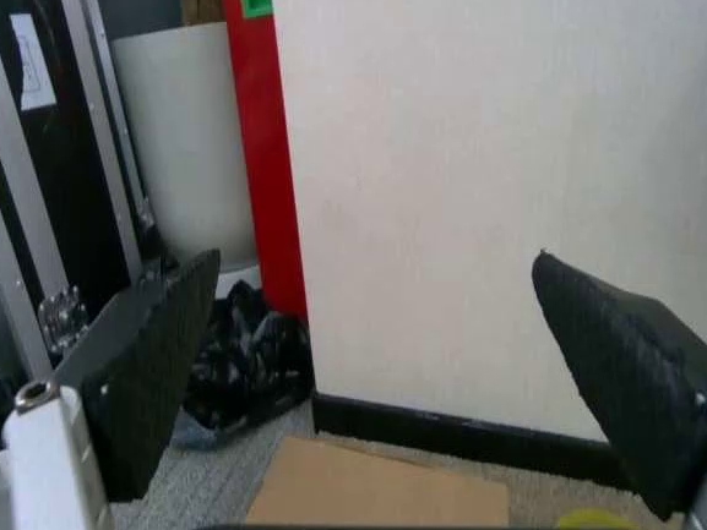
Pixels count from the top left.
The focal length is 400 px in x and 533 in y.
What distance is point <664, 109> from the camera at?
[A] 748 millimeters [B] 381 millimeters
B
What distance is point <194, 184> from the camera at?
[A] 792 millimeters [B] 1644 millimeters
A
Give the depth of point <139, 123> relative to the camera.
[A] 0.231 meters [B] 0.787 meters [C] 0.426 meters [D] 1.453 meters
B
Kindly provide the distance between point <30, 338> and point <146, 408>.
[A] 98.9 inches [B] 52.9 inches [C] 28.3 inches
C
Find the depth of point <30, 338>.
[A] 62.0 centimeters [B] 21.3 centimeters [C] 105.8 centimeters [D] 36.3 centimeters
A
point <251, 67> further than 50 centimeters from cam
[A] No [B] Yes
B
